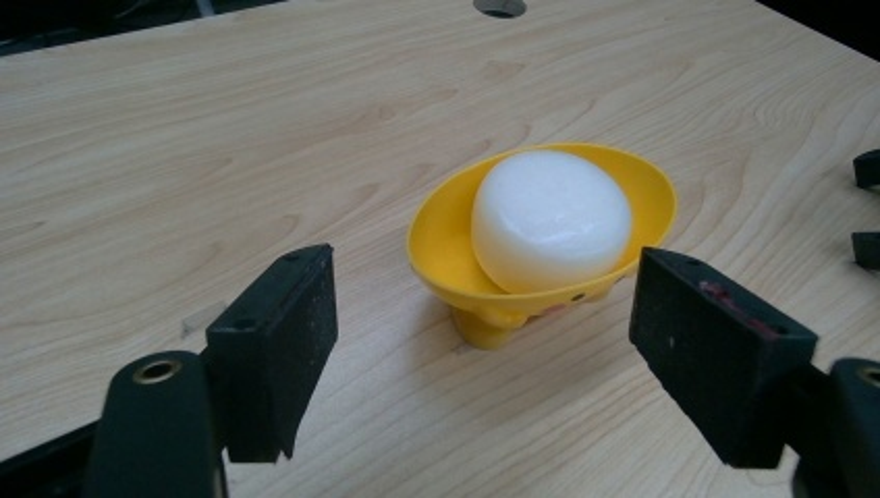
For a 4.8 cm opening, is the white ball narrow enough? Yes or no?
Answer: no
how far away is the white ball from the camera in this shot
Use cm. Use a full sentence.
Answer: The range from the camera to the white ball is 17.5 cm.
